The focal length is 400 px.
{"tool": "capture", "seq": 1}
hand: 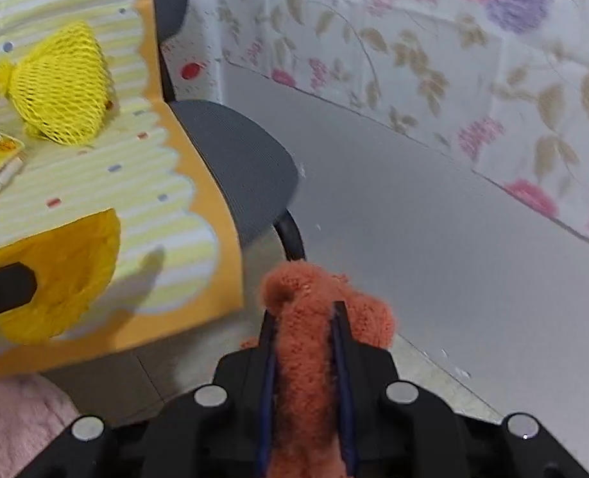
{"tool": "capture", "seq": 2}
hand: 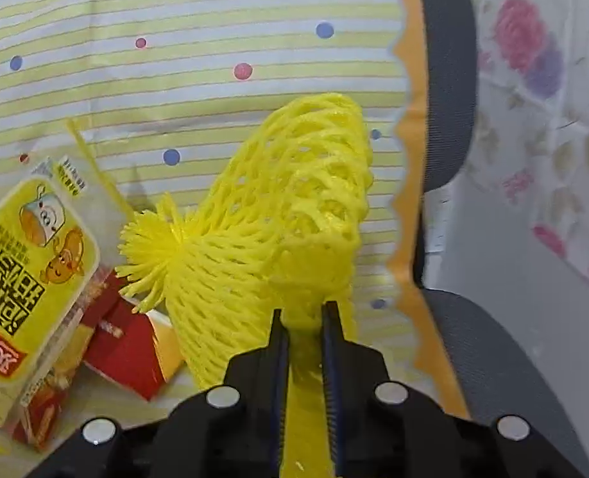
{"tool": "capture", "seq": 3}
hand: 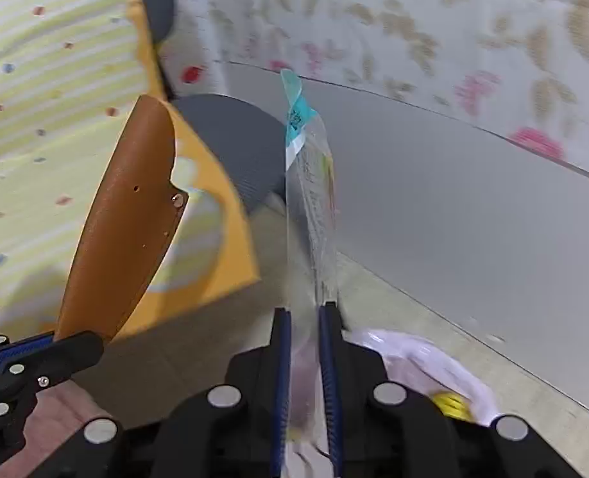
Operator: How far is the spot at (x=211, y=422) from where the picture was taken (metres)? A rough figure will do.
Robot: About 0.07 m
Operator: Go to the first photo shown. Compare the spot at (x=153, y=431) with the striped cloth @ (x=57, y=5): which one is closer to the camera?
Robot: The spot at (x=153, y=431)
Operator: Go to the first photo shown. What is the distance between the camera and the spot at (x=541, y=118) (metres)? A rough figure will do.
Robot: About 0.36 m
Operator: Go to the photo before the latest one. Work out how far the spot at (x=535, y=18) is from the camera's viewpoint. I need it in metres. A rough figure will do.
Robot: About 0.39 m
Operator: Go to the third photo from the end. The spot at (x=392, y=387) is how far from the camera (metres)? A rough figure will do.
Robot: About 0.08 m
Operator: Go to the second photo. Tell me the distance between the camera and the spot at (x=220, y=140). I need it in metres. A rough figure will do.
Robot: About 0.33 m
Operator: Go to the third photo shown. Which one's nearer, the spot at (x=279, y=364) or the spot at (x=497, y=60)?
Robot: The spot at (x=279, y=364)
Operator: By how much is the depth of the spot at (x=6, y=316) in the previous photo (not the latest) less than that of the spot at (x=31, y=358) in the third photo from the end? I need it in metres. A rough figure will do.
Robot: 0.05 m
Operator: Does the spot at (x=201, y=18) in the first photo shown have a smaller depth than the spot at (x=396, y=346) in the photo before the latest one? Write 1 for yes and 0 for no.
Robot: 0
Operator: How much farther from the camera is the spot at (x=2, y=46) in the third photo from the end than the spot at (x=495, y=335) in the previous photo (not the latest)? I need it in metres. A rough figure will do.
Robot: 0.09 m
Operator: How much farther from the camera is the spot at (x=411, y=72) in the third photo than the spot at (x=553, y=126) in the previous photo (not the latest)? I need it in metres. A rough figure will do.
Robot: 0.07 m
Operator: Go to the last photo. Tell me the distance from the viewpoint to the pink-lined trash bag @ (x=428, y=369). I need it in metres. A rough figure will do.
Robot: About 0.38 m
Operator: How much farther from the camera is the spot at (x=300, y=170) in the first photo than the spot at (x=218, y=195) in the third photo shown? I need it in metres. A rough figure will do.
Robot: 0.48 m
